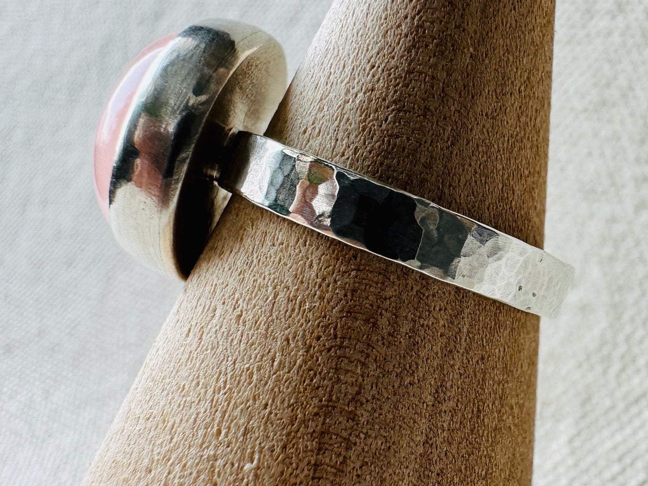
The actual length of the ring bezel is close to 1.4 centimetres.
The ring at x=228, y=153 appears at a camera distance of 6.6 centimetres.
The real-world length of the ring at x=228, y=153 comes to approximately 2.7 centimetres.
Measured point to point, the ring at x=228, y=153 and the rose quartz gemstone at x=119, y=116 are 0.6 centimetres apart.
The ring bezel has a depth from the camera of 6.4 centimetres.
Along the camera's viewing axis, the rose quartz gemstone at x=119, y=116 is 6.6 centimetres out.
